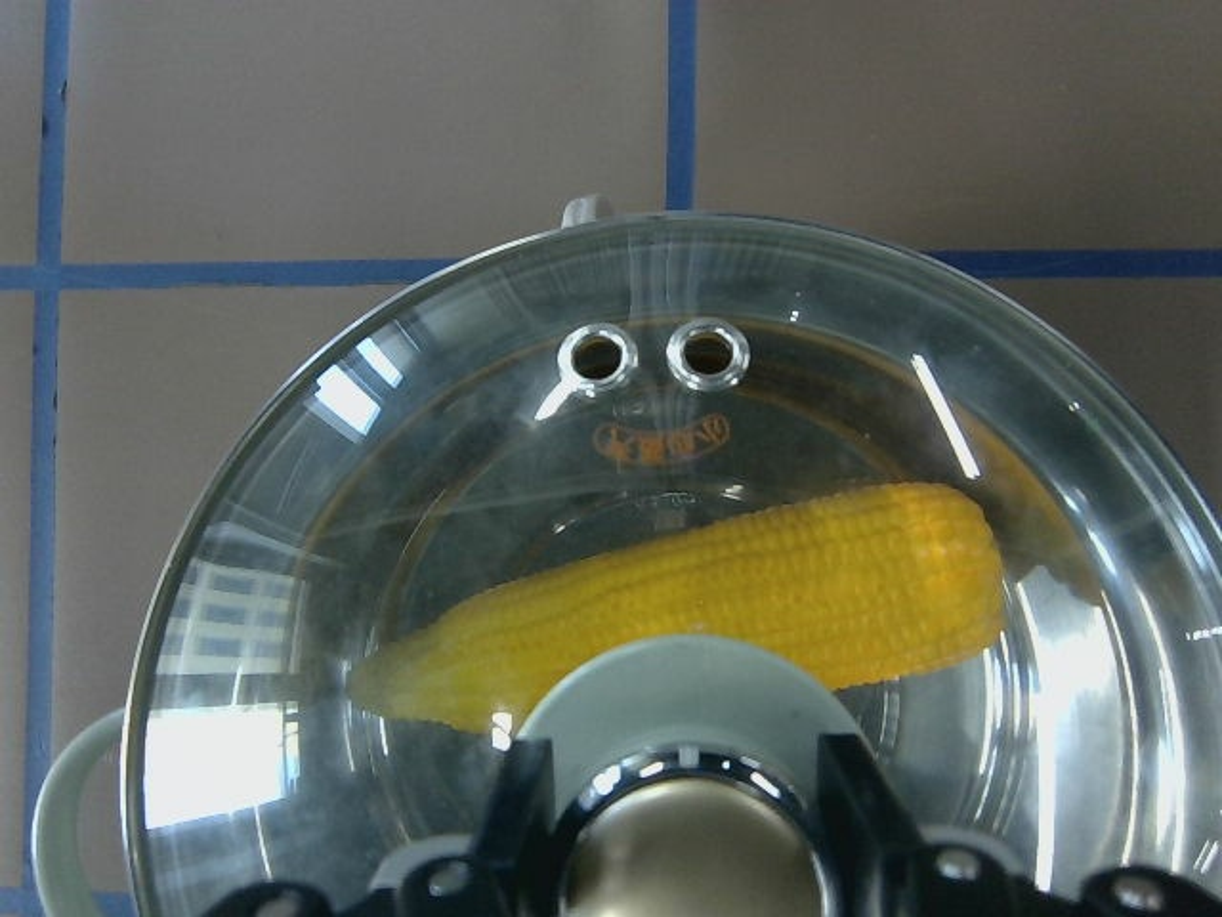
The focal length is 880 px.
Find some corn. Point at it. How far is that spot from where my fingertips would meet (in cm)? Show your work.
Where the fingertips would meet: at (682, 784), depth ≈ 16.0 cm
Corn: at (871, 583), depth ≈ 22.2 cm
Forward = object depth − fingertip depth = 22.2 − 16.0 = 6.2 cm
Right of the fingertips ≈ 5.2 cm
Down from the fingertips ≈ -2.7 cm
Straight-line distance = √(forward² + right² + down²) = √(6.2² + 5.2² + (-2.7)²) = 8.5 cm
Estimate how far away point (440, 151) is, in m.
0.330
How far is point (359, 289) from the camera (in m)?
0.330
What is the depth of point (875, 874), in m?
0.118
